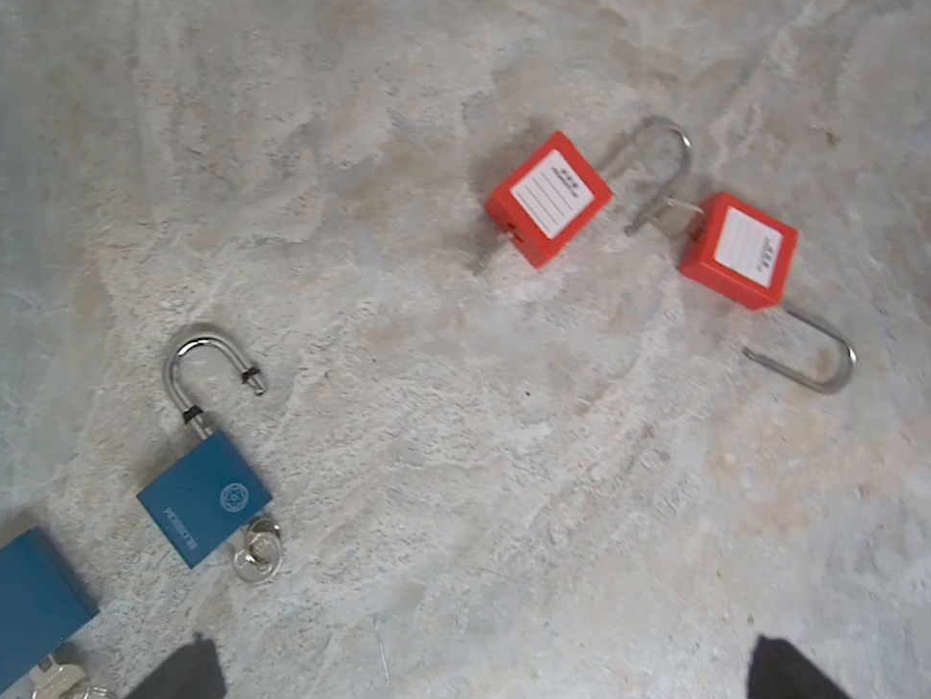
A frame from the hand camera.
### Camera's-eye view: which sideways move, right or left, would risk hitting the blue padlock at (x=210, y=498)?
Left

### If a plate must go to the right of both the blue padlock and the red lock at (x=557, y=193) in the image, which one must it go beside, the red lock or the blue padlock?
The red lock

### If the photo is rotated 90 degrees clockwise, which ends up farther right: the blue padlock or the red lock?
The red lock

